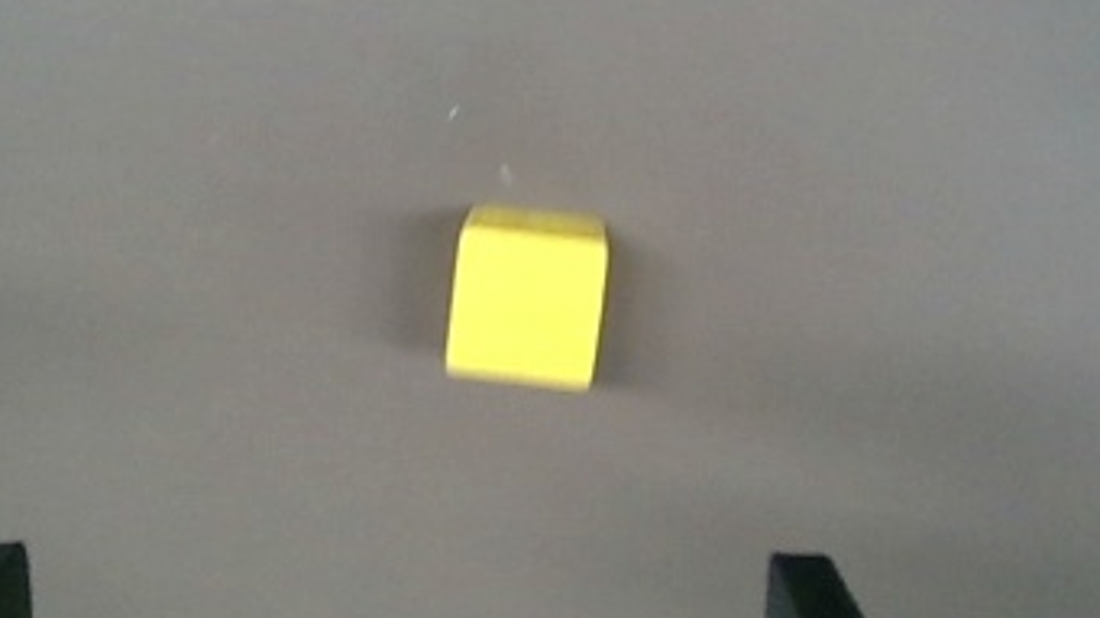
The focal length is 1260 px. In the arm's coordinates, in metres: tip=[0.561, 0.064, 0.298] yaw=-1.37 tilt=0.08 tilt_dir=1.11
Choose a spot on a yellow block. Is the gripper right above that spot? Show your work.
Yellow block: at (532, 270)
Where the gripper would land: (504, 260)
Gap right in the image ≈ 0.009 m
Gap up in the image ≈ -0.004 m
Image right, in the arm's axes = (cos(yaw), sin(yaw)) = (cos(-1.37), sin(-1.37)) = (0.199, -0.980)
Image up, in the arm's axes = (-sin(yaw), cos(yaw)) = (0.980, 0.199)
Move = gap right × image right + gap up × image up = 0.009 × (0.199, -0.980) + (-0.004) × (0.980, 0.199) = (-0.002, -0.010) m
New position = tip + move = (0.561, 0.064) + (-0.002, -0.010) = (0.559, 0.054) m
Length of the move = √((-0.002)² + (-0.010)²) = 0.010 m
Lined up (within 0.02 m)? 0.010 < 0.02, so yes
